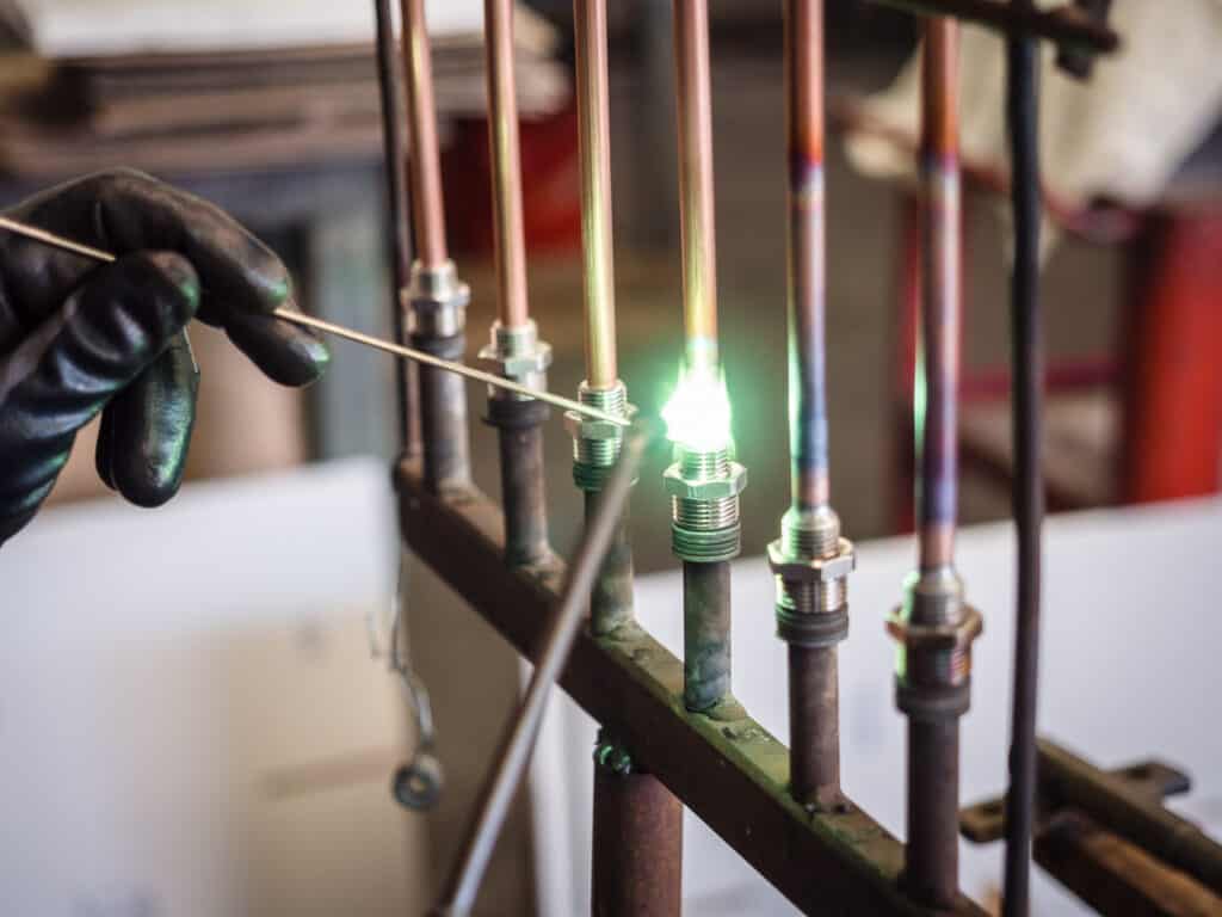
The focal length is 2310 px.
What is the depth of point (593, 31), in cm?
65.2
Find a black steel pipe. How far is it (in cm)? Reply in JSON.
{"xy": [932, 812], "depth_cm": 59.3}
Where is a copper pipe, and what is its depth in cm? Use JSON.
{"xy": [939, 302], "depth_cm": 55.5}
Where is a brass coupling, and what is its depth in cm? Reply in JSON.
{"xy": [933, 646], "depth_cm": 58.4}
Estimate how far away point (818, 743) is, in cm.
62.6
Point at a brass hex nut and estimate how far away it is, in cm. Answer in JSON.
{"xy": [934, 631], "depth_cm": 58.4}
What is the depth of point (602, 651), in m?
0.71
